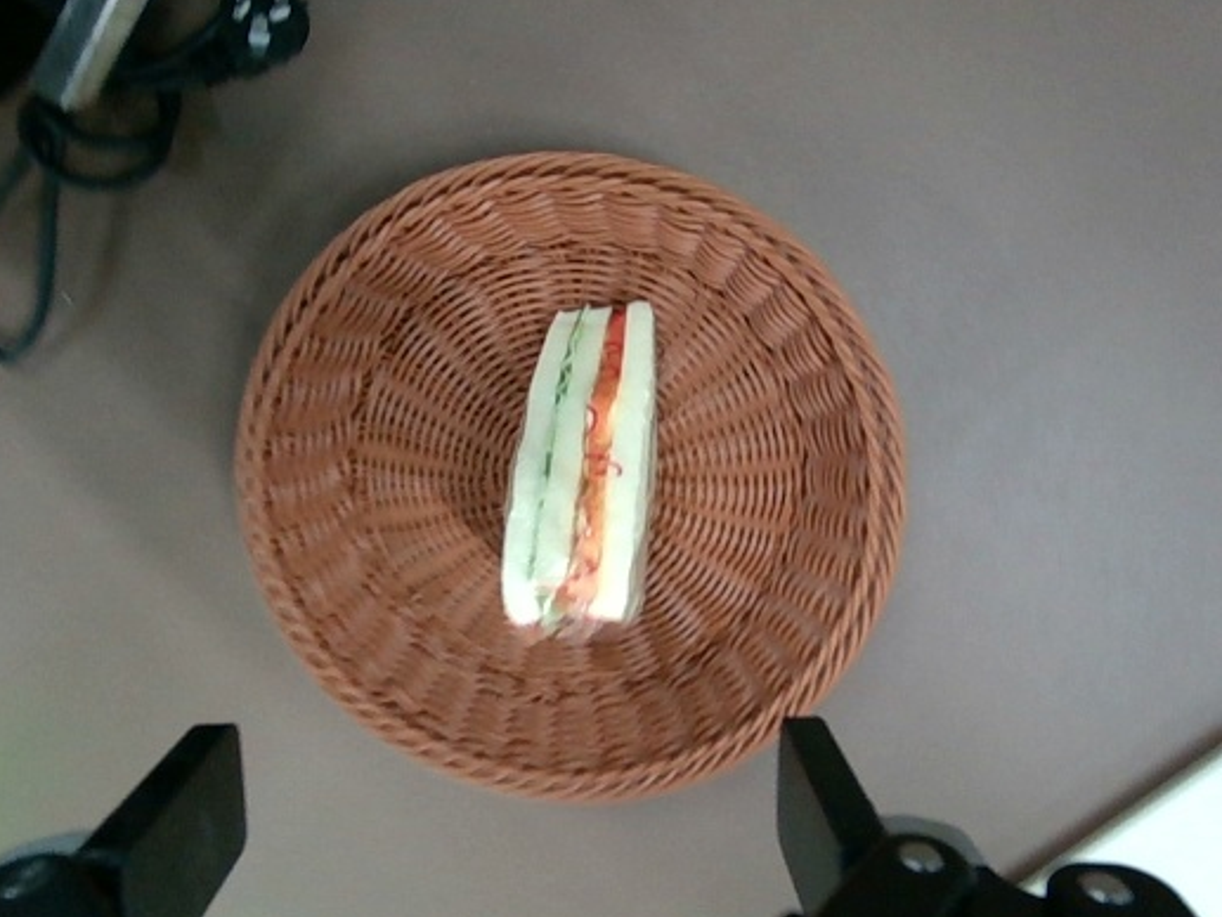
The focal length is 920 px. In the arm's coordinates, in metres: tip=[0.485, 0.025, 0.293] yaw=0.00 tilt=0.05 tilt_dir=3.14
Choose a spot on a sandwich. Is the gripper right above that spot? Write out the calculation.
Sandwich: pixel (577, 469)
Spot straight below the gripper: (617, 484)
Gap right in the image ~ -0.016 m
Gap up in the image ~ 0.005 m
Image right, in the arm's axes = (cos(yaw), sin(yaw)) = (cos(0.00), sin(0.00)) = (1.000, 0.000)
Image up, in the arm's axes = (-sin(yaw), cos(yaw)) = (0.000, 1.000)
Move = gap right * image right + gap up * image up = -0.016 * (1.000, 0.000) + 0.005 * (0.000, 1.000) = (-0.016, 0.005) m
New position = tip + move = (0.485, 0.025) + (-0.016, 0.005) = (0.469, 0.030) m
Distance to move = sqrt((-0.016)**2 + 0.005**2) = 0.017 m
Lined up (within 0.02 m)? 0.017 < 0.02, so yes
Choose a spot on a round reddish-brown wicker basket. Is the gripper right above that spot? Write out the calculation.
Round reddish-brown wicker basket: pixel (374, 634)
Spot straight below the gripper: (617, 484)
Gap right in the image ~ -0.123 m
Gap up in the image ~ -0.091 m
Image right, in the arm's axes = (cos(yaw), sin(yaw)) = (cos(0.00), sin(0.00)) = (1.000, 0.000)
Image up, in the arm's axes = (-sin(yaw), cos(yaw)) = (0.000, 1.000)
Move = gap right * image right + gap up * image up = -0.123 * (1.000, 0.000) + (-0.091) * (0.000, 1.000) = (-0.123, -0.091) m
New position = tip + move = (0.485, 0.025) + (-0.123, -0.091) = (0.362, -0.066) m
Distance to move = sqrt((-0.123)**2 + (-0.091)**2) = 0.153 m
Lined up (within 0.02 m)? 0.153 >= 0.02, so no
